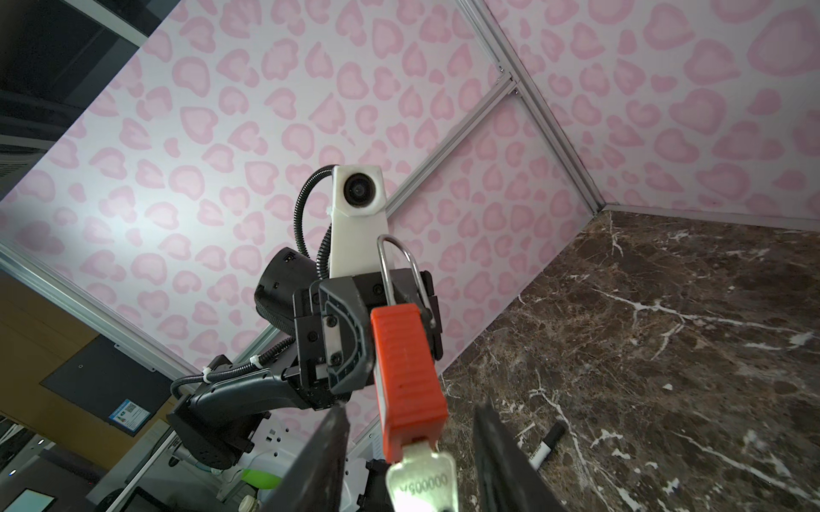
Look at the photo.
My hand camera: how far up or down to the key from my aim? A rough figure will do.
Down by 2 centimetres.
